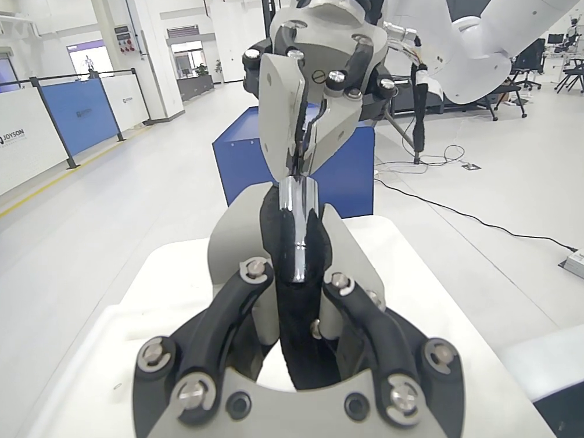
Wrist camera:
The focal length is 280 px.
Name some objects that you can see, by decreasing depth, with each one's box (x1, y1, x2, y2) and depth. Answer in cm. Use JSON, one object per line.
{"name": "white partition panel", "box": [210, 1, 265, 82], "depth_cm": 634.4}
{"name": "white partition panel", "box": [101, 74, 149, 131], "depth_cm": 498.4}
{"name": "blue partition panel", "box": [42, 79, 117, 156], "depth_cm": 392.2}
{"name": "blue box", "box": [212, 107, 375, 218], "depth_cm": 72.9}

